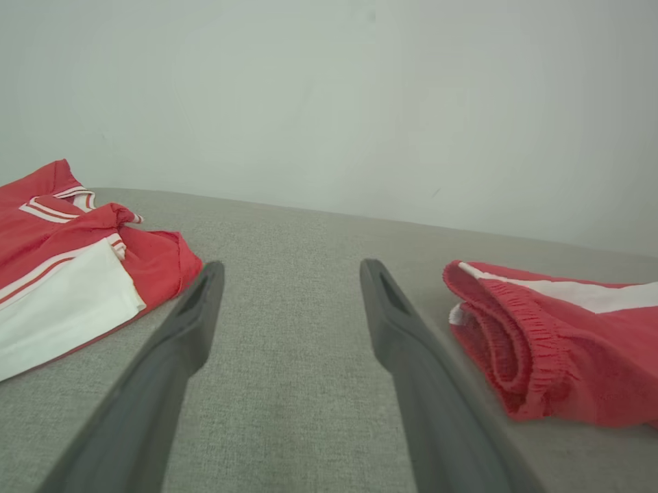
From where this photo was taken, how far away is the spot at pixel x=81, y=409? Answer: That's 16.0 cm.
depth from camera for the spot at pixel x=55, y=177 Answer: I'd estimate 35.6 cm.
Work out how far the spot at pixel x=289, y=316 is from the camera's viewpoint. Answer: It's roughly 24.7 cm from the lens.
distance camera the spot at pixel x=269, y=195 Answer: Looks like 59.9 cm.
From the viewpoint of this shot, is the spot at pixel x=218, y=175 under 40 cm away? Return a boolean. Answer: False
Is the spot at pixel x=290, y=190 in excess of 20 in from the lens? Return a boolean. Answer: True
